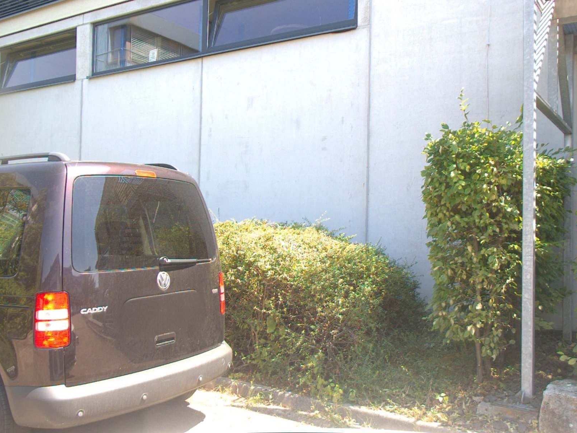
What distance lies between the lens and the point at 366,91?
7484 mm

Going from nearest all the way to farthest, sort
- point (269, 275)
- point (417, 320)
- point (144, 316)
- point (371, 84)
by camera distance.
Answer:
point (144, 316)
point (269, 275)
point (417, 320)
point (371, 84)

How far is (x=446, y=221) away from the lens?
184 inches

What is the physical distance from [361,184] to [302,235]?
2.11 m

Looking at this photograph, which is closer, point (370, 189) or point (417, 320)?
point (417, 320)

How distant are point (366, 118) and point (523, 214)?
10.5ft

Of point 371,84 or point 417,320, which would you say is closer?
point 417,320

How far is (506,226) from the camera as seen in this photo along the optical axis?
172 inches

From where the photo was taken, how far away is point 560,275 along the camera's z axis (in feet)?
16.5

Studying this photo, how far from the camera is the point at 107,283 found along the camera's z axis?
3446 millimetres

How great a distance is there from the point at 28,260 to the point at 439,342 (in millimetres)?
3852

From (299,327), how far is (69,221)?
98.0 inches

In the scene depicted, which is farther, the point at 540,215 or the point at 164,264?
the point at 540,215

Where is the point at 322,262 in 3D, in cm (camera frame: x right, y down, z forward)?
(30, 38, 499)

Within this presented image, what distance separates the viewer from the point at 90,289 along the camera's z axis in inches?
132

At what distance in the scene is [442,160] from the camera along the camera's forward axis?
4.62 m

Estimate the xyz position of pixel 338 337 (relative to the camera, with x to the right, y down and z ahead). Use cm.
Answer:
(42, 98, 495)

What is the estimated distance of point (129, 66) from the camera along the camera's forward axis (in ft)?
32.7

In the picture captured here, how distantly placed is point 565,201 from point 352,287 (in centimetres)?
197

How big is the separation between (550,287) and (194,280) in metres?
3.32

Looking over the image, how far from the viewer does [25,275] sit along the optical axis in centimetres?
332

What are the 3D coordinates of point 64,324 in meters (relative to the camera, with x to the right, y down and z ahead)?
(-1.28, 0.58, 3.33)

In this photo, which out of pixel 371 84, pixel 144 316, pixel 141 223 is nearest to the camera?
pixel 144 316
